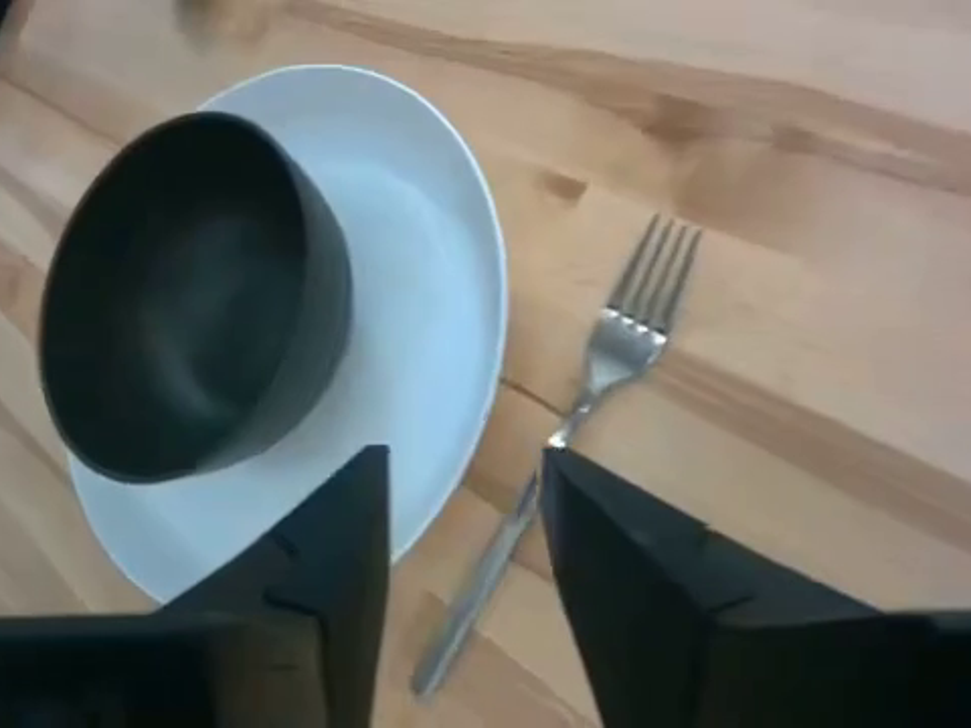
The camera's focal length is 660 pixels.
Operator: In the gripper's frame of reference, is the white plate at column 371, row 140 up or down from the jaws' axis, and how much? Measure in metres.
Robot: up 0.044
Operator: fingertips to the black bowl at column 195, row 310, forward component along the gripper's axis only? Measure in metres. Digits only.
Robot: 0.213
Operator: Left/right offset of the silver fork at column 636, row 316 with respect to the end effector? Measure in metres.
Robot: right 0.071
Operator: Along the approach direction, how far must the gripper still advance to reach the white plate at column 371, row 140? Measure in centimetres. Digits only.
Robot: 23.8
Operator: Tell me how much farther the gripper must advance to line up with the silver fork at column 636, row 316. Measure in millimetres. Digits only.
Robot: 146
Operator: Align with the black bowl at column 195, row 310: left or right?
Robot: left
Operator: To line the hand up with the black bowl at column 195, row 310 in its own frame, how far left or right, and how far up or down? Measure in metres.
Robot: left 0.119 and down 0.033
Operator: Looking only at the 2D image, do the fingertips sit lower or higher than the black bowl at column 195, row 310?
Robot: lower
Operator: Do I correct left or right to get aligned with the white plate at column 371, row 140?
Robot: left
